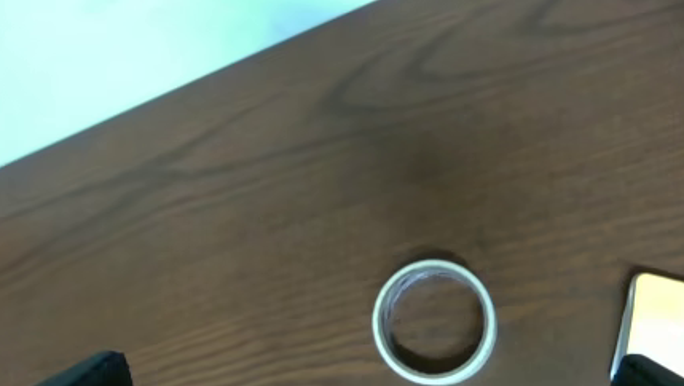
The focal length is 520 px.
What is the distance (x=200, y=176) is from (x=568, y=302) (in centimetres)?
36.2

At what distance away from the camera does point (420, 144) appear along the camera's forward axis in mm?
461

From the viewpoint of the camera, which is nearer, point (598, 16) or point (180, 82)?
point (598, 16)

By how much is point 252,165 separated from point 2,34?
25.2 cm

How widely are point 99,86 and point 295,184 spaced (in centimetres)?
25.1

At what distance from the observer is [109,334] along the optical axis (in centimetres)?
49.9

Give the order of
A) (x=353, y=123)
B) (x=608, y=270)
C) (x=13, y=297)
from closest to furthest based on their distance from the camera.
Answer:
(x=608, y=270) → (x=353, y=123) → (x=13, y=297)

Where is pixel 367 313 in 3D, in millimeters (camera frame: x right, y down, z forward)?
(21, 98, 421)

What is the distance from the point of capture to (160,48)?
1.757 feet

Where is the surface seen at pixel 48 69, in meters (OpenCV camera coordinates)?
(-0.292, -0.123, 0.528)

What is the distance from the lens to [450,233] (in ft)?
1.383

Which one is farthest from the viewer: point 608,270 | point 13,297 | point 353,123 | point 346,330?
point 13,297

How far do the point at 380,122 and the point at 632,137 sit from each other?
0.698ft

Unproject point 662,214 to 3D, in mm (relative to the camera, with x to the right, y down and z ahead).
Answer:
(237, 16, 371)

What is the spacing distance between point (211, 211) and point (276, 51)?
0.605 ft

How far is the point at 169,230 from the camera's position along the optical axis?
52.0cm

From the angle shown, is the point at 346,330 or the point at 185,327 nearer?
the point at 346,330

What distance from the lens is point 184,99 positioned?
57.9cm

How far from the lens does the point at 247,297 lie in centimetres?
46.3

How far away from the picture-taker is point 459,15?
496 millimetres

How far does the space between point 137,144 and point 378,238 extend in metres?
0.303

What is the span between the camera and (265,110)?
0.535m

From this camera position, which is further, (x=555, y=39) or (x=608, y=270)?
(x=555, y=39)
